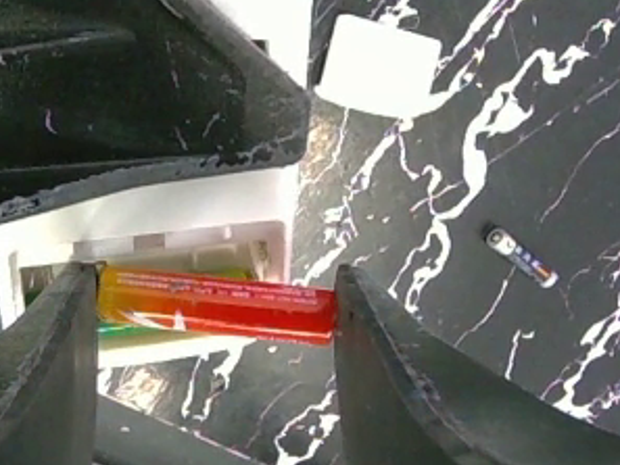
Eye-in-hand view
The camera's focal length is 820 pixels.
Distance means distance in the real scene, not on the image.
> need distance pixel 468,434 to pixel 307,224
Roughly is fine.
approx 28 centimeters
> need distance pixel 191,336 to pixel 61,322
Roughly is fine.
approx 6 centimeters
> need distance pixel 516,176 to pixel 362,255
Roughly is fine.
approx 8 centimeters
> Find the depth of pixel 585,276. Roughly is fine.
The depth is 43 centimeters.
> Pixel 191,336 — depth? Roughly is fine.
Its depth is about 17 centimeters.
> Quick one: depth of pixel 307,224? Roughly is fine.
Somewhere near 36 centimeters.
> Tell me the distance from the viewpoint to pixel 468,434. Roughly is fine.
Its depth is about 8 centimeters.
